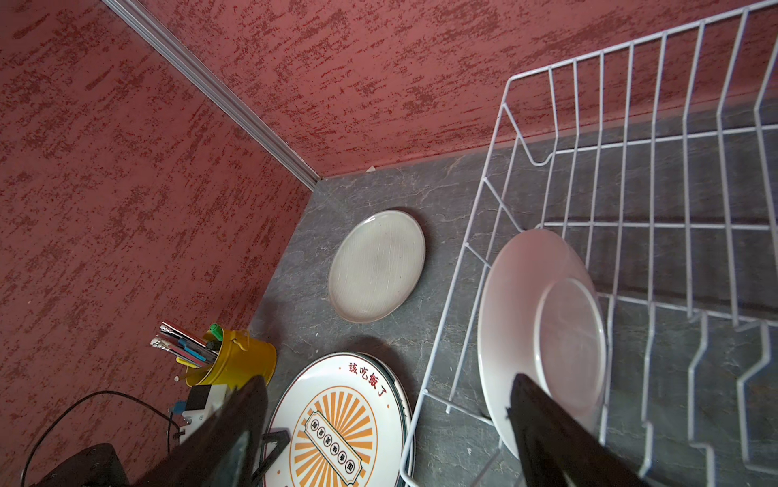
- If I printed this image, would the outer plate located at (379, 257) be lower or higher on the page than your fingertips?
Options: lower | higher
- higher
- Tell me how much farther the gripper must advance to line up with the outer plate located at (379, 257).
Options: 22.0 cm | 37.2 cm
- 37.2 cm
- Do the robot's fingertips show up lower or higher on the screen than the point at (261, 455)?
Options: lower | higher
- higher
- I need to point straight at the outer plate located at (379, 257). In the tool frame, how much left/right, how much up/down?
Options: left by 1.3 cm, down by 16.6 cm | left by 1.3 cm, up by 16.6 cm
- left by 1.3 cm, down by 16.6 cm
